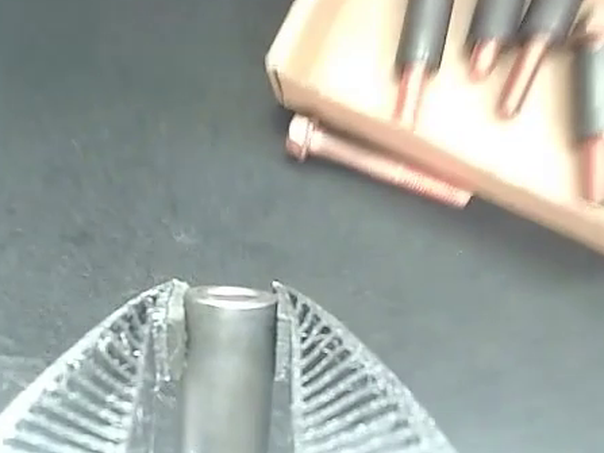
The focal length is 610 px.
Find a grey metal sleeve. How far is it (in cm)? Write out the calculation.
Pixel: (227, 398)
Opposite edges: (184, 386), (272, 389)
Size in the image = sqrt((272 - 184)^2 + (389 - 386)^2) = 88 px
Actual size ≈ 1.8 cm
Distance = focal length * actual size / size in the image = 610 * 1.8 / 88 = 12.5 cm
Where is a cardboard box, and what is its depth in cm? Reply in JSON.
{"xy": [356, 22], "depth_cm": 26.0}
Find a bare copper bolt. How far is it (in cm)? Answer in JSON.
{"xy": [376, 162], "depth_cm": 24.8}
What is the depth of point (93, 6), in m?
0.295
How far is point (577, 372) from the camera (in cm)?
23.6
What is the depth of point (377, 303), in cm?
25.4
